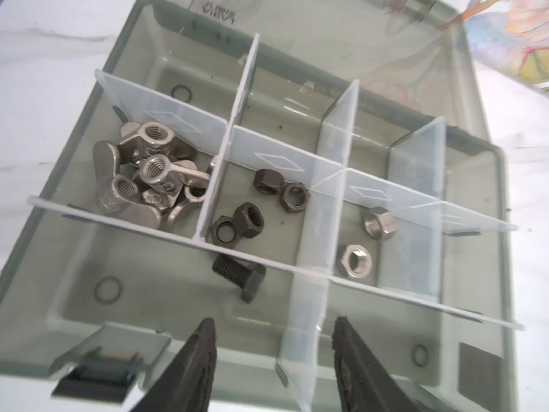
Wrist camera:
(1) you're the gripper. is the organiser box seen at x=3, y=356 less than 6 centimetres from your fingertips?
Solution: Nope
